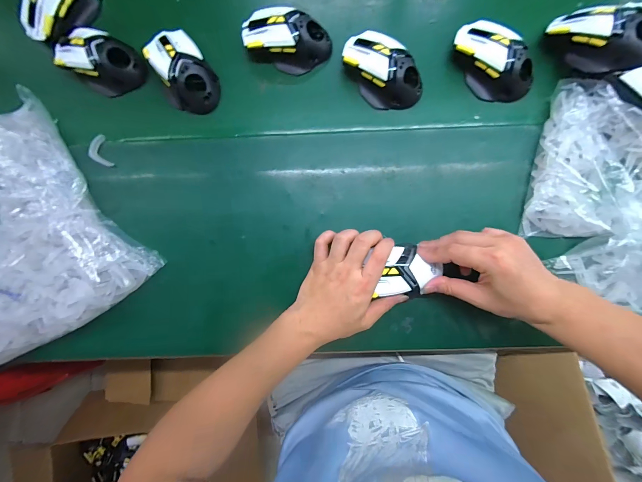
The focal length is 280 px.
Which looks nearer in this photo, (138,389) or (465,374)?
(465,374)

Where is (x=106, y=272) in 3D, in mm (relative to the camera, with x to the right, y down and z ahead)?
(-274, 40, 353)

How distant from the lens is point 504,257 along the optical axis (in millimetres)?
288

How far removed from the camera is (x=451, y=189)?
14.64 inches

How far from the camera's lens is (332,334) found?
33.0 centimetres

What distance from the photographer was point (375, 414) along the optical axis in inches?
13.70

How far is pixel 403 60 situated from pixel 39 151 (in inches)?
19.12

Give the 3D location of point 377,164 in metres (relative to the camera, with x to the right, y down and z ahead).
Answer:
(0.077, -0.104, 0.373)

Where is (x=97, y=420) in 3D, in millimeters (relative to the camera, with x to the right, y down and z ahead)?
(-771, 618, 953)

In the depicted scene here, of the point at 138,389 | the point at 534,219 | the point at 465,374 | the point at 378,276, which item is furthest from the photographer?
the point at 138,389

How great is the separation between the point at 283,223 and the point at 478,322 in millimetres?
294

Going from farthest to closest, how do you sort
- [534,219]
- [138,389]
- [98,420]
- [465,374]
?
[98,420] > [138,389] > [465,374] > [534,219]

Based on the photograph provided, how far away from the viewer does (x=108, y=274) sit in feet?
1.160

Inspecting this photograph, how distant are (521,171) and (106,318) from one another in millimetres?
602

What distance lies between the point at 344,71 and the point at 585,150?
1.073 ft

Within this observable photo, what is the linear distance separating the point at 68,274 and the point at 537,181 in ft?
2.020

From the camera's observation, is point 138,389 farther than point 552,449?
Yes

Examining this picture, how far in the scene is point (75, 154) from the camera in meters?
0.368

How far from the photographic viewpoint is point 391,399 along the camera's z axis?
35.5 cm

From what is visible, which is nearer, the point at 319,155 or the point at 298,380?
the point at 319,155

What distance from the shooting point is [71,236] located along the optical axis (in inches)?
13.31

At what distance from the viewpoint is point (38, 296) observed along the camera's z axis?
1.165 feet

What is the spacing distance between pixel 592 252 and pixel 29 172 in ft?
2.402
